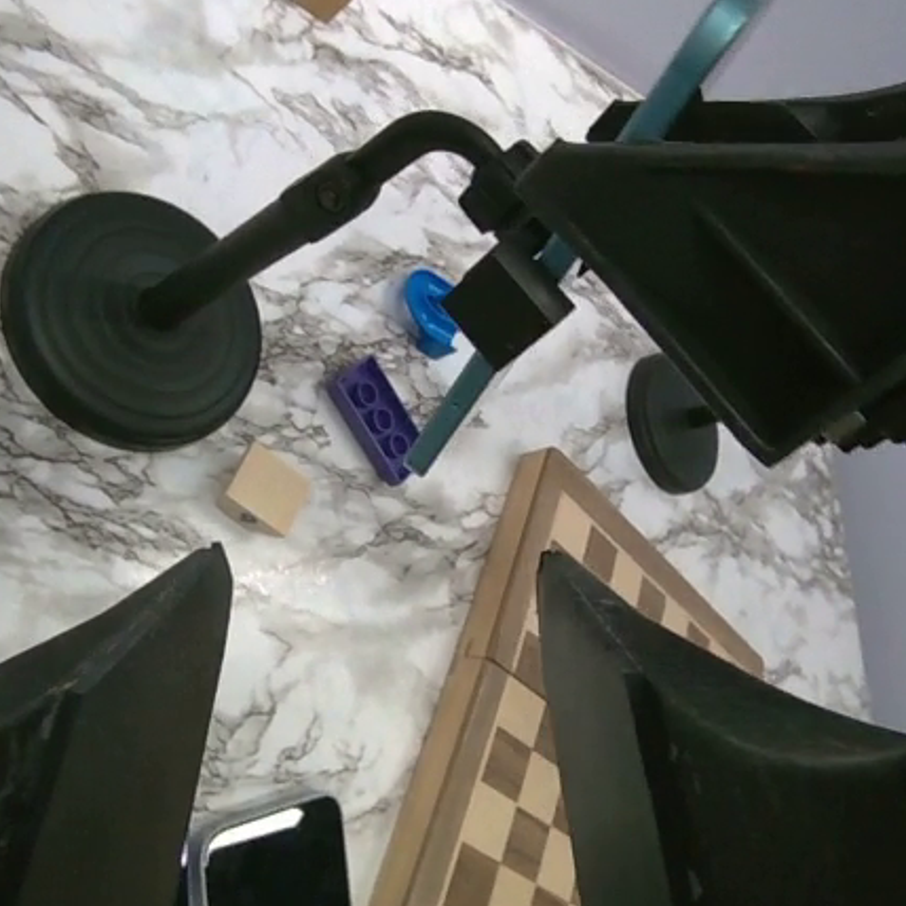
### Within the frame, could more equal-width items be lined up side by side to the right of the phone @ [265, 869] than to its left?
yes

### Which edge of the image, left or right, is the gripper closer to than the phone @ [265, 869] is?
right

